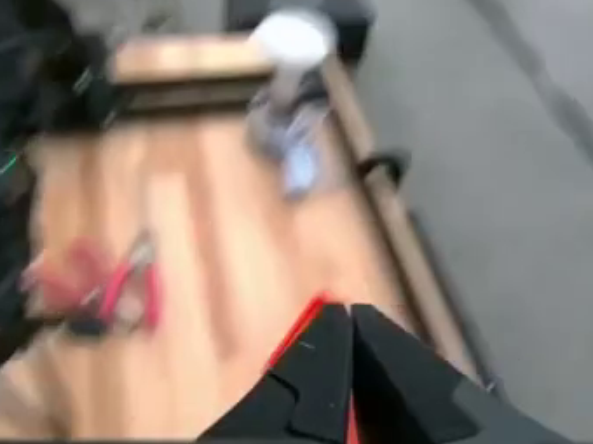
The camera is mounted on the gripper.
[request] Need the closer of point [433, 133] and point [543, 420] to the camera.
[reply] point [543, 420]
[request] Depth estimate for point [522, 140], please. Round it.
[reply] 2.2 metres
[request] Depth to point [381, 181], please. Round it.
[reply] 0.8 metres
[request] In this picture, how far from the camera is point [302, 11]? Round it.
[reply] 2.1 metres
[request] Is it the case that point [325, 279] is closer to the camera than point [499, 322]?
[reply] yes
